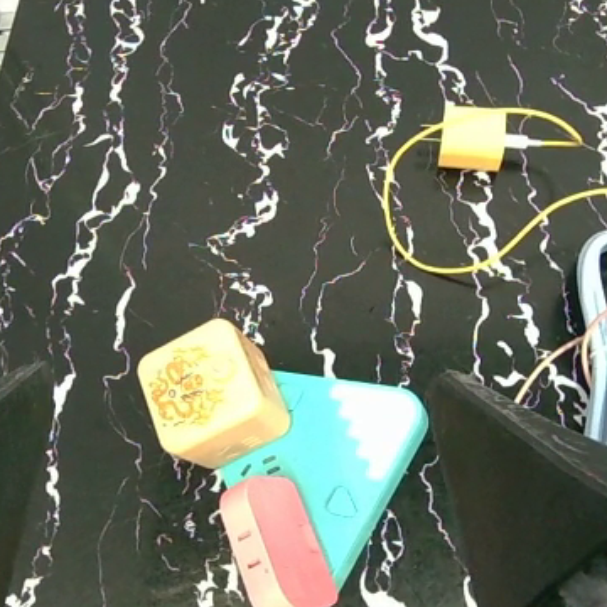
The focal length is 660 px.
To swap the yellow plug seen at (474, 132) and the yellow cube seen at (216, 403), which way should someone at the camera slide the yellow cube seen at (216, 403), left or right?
right

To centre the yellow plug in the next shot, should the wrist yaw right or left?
right

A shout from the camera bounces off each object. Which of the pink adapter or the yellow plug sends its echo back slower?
the yellow plug

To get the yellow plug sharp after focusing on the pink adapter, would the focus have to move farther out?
yes

